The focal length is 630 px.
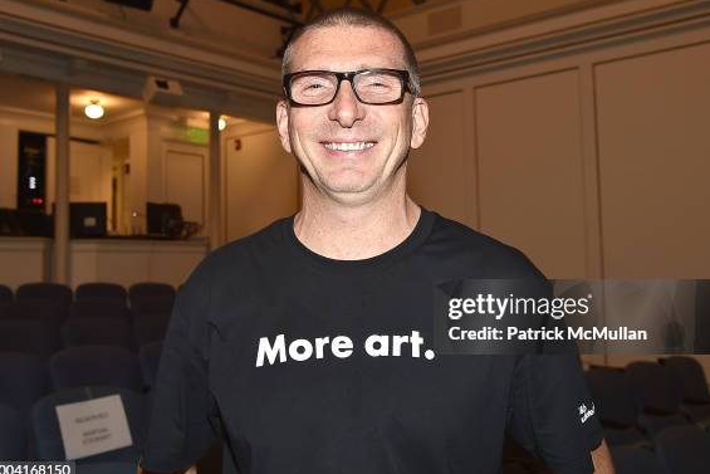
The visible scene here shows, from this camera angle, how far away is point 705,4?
4.81m

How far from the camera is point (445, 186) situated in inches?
263

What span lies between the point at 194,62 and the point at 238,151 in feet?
8.80

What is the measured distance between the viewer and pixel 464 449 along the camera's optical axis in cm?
88

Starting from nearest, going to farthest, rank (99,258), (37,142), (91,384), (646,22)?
(91,384) < (646,22) < (99,258) < (37,142)

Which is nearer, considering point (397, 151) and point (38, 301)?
point (397, 151)

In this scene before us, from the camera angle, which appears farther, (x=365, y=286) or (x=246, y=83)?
(x=246, y=83)

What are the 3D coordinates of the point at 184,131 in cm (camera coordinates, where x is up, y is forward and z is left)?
(147, 885, 239)

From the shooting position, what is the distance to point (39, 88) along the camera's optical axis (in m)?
7.40

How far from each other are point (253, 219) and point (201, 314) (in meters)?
7.88

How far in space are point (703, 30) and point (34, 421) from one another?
5.30m

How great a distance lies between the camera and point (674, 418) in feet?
9.90

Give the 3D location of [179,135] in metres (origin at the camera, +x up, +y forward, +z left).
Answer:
(1.41, 8.80, 2.44)

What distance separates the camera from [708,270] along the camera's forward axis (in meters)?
4.95

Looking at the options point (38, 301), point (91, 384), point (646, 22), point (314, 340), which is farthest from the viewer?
point (646, 22)

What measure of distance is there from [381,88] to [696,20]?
5.04 metres

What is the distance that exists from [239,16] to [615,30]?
405 centimetres

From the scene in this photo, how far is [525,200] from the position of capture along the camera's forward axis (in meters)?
6.03

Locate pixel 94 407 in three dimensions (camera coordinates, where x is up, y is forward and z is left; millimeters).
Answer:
(-610, 2278, 929)

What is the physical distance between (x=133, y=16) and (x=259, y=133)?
2675 mm

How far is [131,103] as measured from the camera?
8068 millimetres

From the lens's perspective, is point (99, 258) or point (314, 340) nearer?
point (314, 340)

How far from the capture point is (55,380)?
2.68 meters
